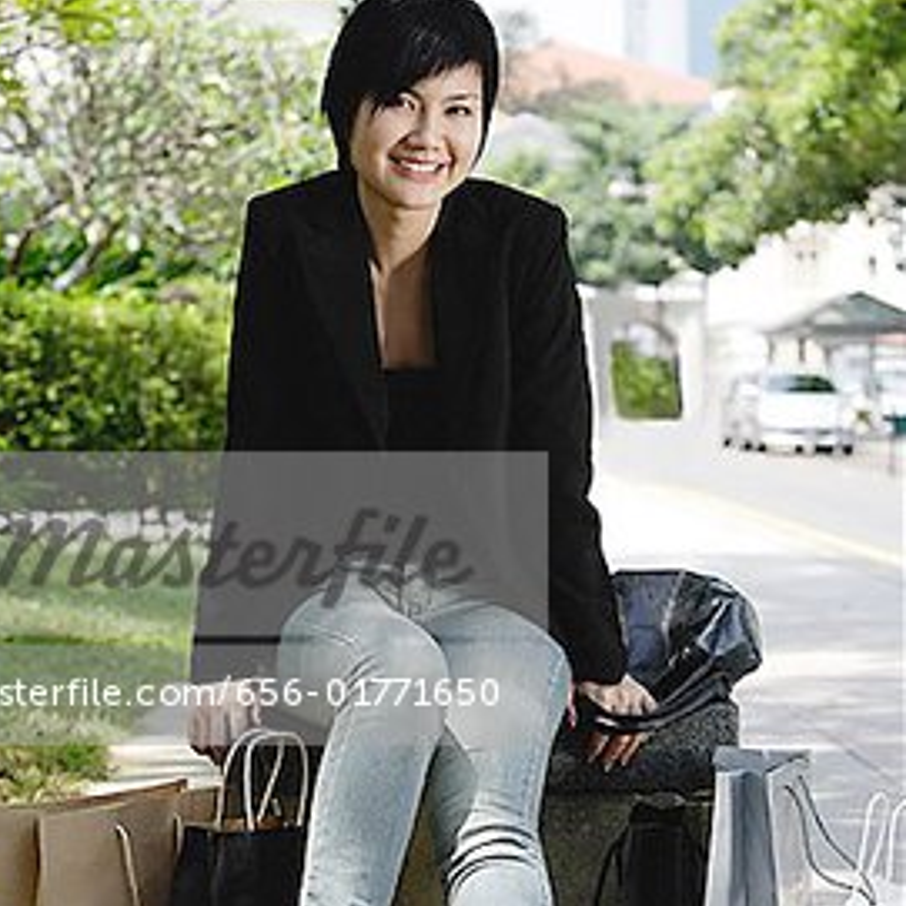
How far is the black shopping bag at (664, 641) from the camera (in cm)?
530.5
